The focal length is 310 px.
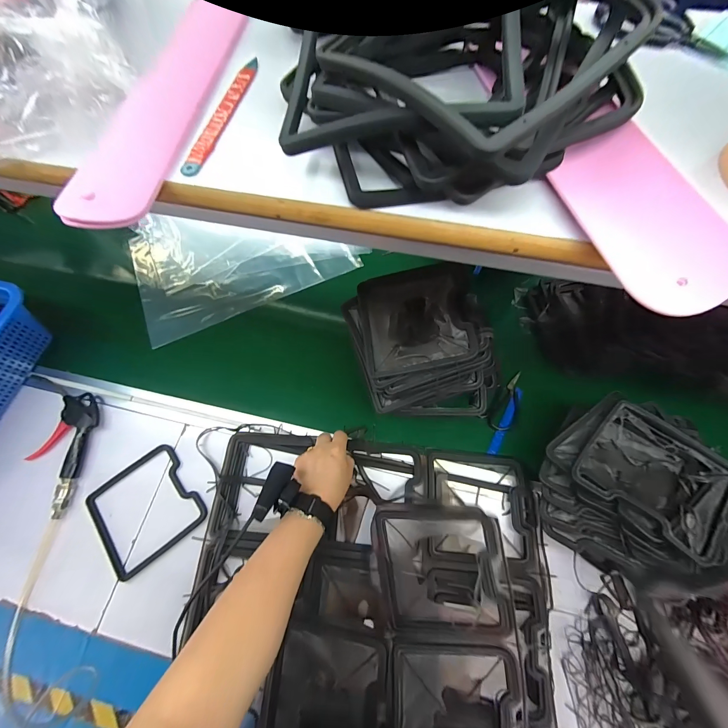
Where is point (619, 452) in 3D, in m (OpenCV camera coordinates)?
(0.348, 0.120, 0.429)

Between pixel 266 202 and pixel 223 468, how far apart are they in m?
0.43

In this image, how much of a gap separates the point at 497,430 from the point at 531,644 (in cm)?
27.6

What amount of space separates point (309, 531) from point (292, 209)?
340 millimetres

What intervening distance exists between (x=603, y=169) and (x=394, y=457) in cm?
43.0

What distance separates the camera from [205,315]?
2.148 feet

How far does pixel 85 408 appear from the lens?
0.54 metres

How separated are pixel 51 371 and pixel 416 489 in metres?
0.69

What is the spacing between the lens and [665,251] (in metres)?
0.17

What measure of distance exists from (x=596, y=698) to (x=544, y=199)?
0.58 m

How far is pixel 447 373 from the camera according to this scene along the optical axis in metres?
0.40

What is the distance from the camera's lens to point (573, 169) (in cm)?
20.5

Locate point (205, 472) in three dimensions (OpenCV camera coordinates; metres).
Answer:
(-0.256, 0.175, 0.508)

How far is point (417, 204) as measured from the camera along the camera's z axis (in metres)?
0.21

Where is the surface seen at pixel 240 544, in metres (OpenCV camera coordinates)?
(-0.189, 0.276, 0.481)

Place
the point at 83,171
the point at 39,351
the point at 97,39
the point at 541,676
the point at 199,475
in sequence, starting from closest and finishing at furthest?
the point at 83,171, the point at 97,39, the point at 541,676, the point at 199,475, the point at 39,351

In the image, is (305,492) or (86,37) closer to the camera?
(86,37)

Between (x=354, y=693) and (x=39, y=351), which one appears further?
(x=39, y=351)

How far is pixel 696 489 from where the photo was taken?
37.7 centimetres

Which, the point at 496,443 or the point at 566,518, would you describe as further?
the point at 496,443

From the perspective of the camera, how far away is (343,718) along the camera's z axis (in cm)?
38.6

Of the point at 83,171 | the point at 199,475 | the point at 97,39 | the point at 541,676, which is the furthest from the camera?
the point at 199,475

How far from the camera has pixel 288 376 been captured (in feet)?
2.56
